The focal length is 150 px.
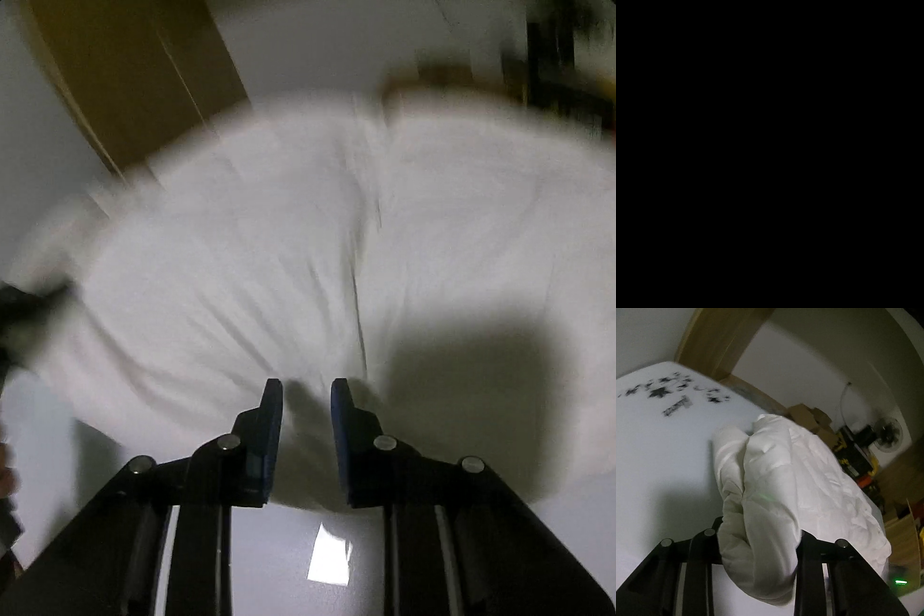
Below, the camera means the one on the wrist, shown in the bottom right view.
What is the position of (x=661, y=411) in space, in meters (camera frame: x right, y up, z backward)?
(-0.218, 0.106, -0.222)

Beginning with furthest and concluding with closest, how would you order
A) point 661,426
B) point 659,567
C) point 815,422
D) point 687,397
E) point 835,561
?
1. point 815,422
2. point 687,397
3. point 661,426
4. point 835,561
5. point 659,567

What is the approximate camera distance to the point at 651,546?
0.10 metres

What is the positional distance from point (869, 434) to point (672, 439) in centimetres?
178.3

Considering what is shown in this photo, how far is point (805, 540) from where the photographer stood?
7.5 centimetres

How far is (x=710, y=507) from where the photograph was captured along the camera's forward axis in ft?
0.61

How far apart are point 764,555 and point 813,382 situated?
177.9cm

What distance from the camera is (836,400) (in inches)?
60.65

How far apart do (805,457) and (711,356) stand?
98.9 centimetres

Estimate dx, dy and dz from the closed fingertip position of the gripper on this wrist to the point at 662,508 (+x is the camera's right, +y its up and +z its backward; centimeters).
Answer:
(-12.5, -2.3, -1.4)

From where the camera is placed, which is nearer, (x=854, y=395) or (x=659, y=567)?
(x=659, y=567)

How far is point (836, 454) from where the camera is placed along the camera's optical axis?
1550 millimetres

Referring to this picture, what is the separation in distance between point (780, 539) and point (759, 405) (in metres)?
1.42

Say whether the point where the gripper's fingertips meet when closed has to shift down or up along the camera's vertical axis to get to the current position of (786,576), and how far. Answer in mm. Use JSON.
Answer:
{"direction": "down", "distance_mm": 23}

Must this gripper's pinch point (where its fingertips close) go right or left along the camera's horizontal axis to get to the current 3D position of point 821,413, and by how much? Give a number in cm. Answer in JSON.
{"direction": "right", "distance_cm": 59.4}

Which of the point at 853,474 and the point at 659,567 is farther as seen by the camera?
the point at 853,474

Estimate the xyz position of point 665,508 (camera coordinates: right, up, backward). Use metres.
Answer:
(-0.135, -0.060, -0.146)

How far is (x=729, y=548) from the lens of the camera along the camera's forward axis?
2.84 inches

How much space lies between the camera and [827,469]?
0.32 metres

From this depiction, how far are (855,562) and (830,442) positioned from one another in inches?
58.94

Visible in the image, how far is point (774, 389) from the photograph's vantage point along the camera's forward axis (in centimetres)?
158.7

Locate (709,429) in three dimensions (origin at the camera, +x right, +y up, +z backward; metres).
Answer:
(-0.124, 0.068, -0.277)

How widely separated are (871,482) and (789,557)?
2.24 metres

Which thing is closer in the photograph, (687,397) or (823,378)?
(687,397)

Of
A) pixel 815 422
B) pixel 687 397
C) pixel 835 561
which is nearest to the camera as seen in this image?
pixel 835 561

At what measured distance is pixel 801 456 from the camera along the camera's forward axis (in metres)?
0.26

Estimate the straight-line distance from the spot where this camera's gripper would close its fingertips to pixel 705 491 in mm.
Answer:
108
